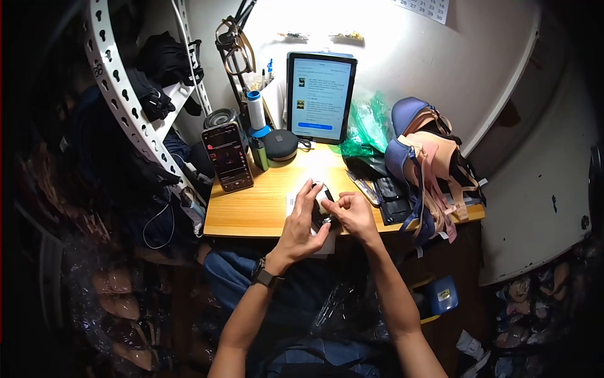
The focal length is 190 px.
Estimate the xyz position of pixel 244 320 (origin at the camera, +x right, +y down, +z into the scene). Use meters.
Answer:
(-0.108, 0.215, 0.256)

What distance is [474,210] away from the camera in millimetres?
415

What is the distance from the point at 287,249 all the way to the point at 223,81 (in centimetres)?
51.8

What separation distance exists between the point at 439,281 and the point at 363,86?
0.749m

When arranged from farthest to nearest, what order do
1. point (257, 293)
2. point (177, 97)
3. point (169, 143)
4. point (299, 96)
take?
1. point (169, 143)
2. point (299, 96)
3. point (177, 97)
4. point (257, 293)

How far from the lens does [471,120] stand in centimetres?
55.8

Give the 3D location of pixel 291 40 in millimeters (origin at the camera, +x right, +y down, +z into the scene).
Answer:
(-44, -372, 371)

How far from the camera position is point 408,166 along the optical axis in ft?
1.251

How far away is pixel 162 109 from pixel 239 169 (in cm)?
21.4

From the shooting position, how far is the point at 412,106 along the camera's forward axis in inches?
16.94

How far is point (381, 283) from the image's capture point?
0.285 meters

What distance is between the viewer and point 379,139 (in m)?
0.480

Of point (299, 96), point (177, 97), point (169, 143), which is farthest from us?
point (169, 143)

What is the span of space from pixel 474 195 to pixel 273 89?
2.157 ft

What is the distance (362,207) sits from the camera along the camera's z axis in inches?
12.77

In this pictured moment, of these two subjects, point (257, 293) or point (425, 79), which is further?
point (425, 79)

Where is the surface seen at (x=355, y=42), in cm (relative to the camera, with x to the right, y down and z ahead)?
(11.5, -37.5, 37.1)

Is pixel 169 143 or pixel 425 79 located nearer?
pixel 425 79

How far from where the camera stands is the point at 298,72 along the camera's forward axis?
393 mm

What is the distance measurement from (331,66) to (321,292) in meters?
0.560

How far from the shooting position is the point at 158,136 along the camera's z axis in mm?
259

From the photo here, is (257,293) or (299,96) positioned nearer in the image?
(257,293)

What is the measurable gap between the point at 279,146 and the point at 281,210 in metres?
0.156
